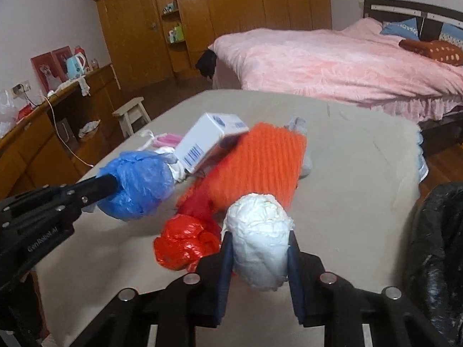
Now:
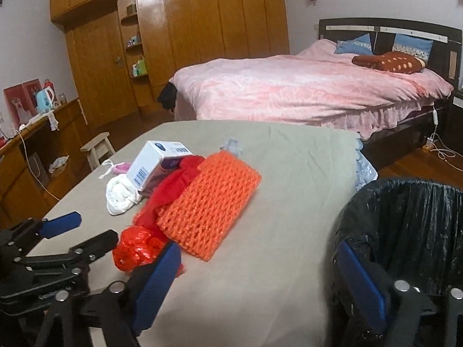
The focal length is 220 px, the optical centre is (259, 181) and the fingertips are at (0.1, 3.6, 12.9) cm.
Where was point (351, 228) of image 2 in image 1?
[430, 241]
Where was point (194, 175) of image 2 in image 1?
[255, 157]
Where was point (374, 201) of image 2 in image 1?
[441, 208]
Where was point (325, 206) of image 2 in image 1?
[395, 205]
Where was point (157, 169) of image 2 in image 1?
[215, 148]
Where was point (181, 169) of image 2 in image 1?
[239, 148]
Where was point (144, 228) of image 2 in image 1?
[194, 219]
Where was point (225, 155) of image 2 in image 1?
[291, 136]
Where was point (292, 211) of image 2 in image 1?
[362, 206]
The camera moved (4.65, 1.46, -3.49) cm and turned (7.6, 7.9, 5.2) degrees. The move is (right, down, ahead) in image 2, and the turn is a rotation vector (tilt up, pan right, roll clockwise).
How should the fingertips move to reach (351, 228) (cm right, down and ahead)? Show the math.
In image 1: (430, 241)
Lens distortion: too large to triangulate
Depth by eye ≈ 19.2 cm
Right of the camera ≈ 8.8 cm
Down from the camera ≈ 4.5 cm
From the fingertips = (right, down, depth) - fingertips = (8.8, 4.5, 19.2) - (0.1, 3.6, 12.9) = (8.7, 0.9, 6.3) cm
Between the fingers? no
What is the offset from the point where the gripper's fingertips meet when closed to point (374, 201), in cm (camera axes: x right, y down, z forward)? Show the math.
In image 1: (441, 208)
Lens distortion: too large to triangulate
Depth by eye ≈ 24.5 cm
Right of the camera ≈ 14.3 cm
Down from the camera ≈ 2.6 cm
From the fingertips = (right, down, depth) - fingertips = (14.3, 2.6, 24.5) - (0.1, 3.6, 12.9) = (14.2, -1.0, 11.6) cm
Between the fingers? no
